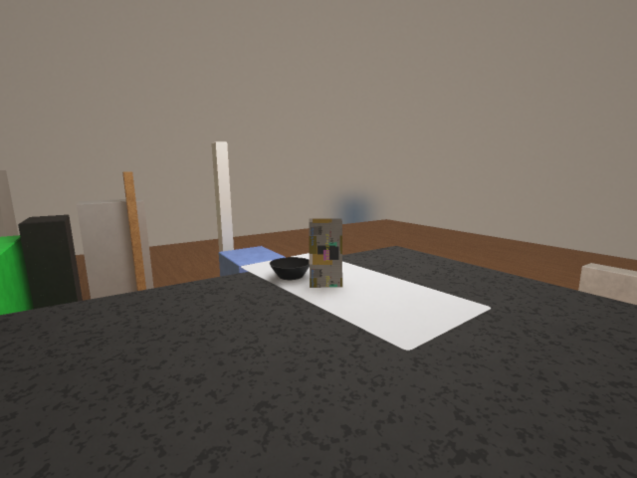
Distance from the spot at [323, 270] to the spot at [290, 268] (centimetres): 7 cm
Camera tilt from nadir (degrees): 78°
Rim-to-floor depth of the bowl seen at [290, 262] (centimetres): 3 cm
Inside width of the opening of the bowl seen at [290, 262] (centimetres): 9 cm
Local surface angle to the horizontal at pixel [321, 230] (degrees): 77°
